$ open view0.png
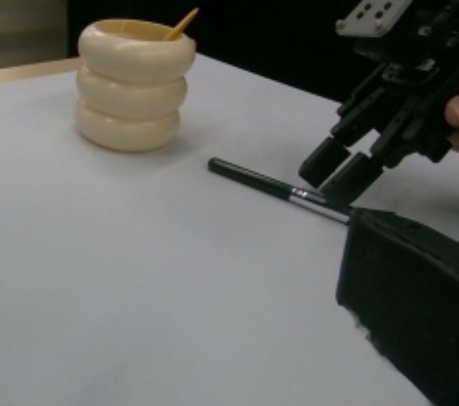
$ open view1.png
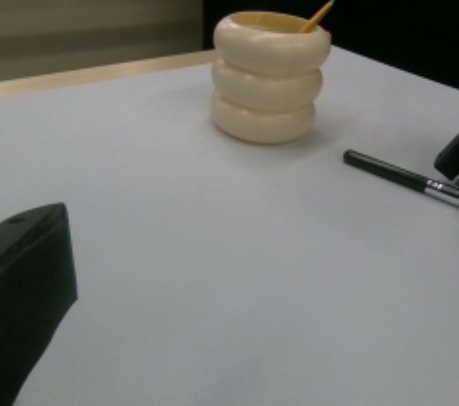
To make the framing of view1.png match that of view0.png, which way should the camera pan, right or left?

Right.

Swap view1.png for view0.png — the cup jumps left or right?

Left.

